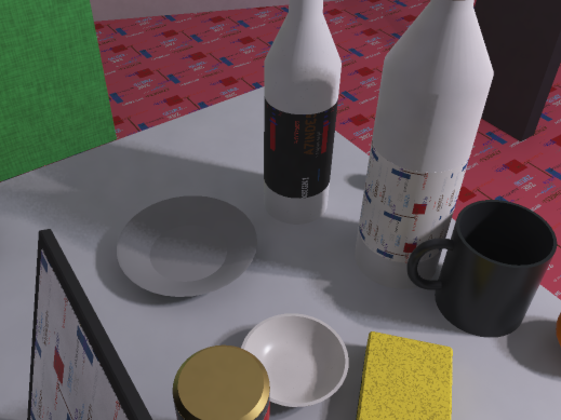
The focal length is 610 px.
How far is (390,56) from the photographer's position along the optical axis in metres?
0.50

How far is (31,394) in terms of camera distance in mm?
478

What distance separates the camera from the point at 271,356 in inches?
22.22

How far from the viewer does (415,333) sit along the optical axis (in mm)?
594

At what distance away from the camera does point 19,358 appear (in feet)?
1.83

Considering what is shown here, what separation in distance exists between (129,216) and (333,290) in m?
0.25

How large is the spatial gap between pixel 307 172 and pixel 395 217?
0.393 feet

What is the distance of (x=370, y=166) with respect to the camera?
573 mm

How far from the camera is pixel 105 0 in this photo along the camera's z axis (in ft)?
8.48

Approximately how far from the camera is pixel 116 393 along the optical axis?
0.32 meters

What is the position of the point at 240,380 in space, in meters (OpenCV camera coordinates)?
(-0.027, 0.115, 0.412)

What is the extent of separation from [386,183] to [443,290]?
0.13 metres

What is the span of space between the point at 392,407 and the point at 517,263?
21.0 cm

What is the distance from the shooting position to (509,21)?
1888 millimetres

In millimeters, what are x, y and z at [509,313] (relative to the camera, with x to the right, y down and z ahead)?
(210, 95, 569)

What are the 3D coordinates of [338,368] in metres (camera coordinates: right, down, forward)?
(0.051, 0.140, 0.542)

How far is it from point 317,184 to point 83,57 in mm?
1323
